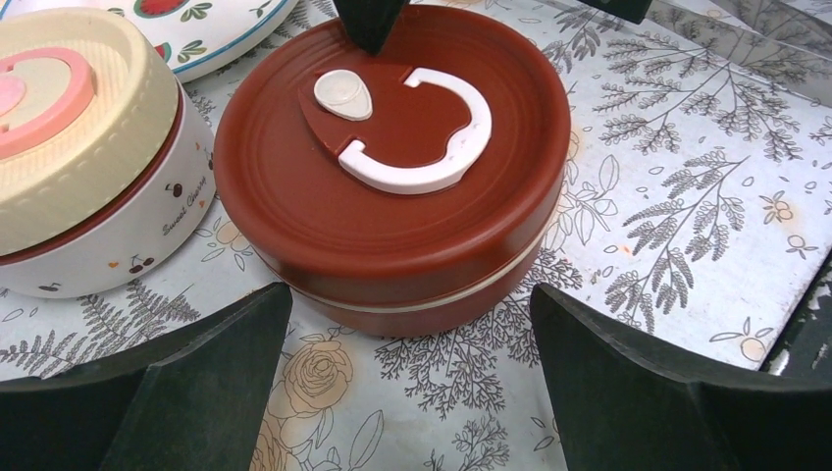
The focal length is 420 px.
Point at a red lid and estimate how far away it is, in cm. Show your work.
Pixel: (371, 247)
Opposite edges: (219, 192), (570, 124)
Size in the image = √((570 − 219)² + (192 − 124)²) = 358 px
Physical size ≈ 10.5 cm
Distance from the camera = focal length × physical size ÷ size in the image = 420 × 10.5 ÷ 358 = 12.3 cm
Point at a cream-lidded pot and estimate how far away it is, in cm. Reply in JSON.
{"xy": [108, 186], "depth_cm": 14.8}
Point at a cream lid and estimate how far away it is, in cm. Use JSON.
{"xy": [87, 82], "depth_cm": 15.7}
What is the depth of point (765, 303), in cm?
15.5
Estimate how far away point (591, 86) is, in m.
0.216
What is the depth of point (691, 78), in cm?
21.2
